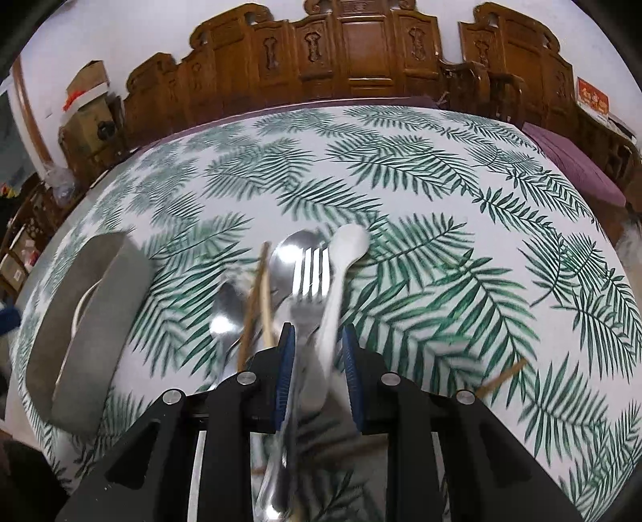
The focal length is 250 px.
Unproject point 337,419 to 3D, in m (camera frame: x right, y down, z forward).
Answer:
(0.010, 0.083, 0.121)

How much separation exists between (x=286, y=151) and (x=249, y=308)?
274 mm

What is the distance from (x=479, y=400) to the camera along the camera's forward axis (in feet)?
0.200

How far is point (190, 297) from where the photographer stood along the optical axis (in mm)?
191

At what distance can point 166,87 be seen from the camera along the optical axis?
1015 millimetres

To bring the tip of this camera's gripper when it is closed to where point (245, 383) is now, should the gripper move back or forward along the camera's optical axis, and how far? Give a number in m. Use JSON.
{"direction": "back", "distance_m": 0.055}

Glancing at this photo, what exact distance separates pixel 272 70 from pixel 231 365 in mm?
1317

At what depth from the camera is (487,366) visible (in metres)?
0.121

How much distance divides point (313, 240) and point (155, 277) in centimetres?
17.0

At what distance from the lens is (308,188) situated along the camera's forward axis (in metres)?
0.264

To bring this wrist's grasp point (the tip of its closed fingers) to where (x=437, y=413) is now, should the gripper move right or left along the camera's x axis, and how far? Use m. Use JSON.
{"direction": "right", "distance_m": 0.036}

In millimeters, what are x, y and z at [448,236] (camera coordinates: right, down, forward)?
(110, -30, 190)

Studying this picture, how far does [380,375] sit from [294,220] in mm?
177

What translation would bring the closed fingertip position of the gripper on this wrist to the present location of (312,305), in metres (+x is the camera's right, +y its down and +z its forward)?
(-0.006, -0.013, 0.039)

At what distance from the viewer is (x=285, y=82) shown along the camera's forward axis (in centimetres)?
94.3

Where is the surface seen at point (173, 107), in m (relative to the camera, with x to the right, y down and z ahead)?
(-0.924, -1.031, 1.104)

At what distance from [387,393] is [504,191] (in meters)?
0.282

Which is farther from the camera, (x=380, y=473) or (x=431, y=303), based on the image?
(x=431, y=303)

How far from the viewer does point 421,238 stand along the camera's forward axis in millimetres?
193

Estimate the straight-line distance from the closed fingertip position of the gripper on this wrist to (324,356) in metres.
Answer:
0.018

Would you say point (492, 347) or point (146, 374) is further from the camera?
point (146, 374)

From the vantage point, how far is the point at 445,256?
0.584 ft

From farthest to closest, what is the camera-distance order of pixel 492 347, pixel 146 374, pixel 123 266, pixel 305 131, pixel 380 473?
pixel 305 131 → pixel 123 266 → pixel 146 374 → pixel 492 347 → pixel 380 473

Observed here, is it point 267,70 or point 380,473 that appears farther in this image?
point 267,70

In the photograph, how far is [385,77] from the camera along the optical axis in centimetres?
82.8

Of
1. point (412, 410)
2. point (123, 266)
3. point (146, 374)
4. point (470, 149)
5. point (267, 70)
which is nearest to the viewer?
point (412, 410)

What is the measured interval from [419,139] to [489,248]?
0.233 metres
